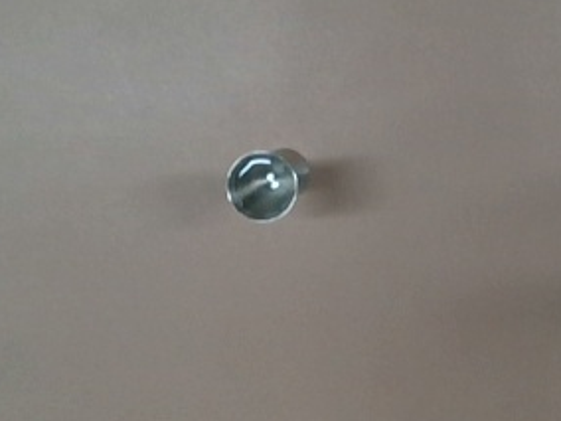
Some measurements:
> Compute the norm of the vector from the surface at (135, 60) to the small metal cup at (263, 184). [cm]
Roughly 18.2 centimeters in a straight line.
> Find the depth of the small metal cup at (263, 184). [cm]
Roughly 52.4 centimeters.
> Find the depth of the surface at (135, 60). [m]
That's 0.632 meters.
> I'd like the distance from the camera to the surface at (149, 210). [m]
Somewhere near 0.646 meters.
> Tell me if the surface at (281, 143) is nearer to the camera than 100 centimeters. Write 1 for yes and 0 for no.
1
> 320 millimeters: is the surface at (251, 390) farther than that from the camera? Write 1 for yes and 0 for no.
1
